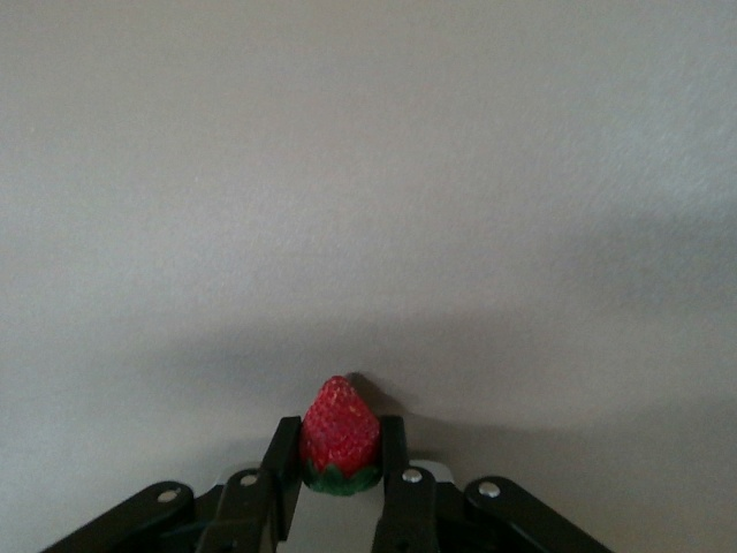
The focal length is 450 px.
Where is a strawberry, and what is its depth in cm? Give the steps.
Pixel: (339, 437)
Opposite edges: (338, 376), (341, 494)
Span in pixels = √((341 - 338)² + (494 - 376)²) = 118 px
True span ≈ 3.8 cm
Depth = focal length × true span / span in pixels = 450 × 3.8 / 118 = 14.5 cm
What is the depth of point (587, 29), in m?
0.14
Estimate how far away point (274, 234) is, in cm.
17.5
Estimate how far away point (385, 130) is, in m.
0.16
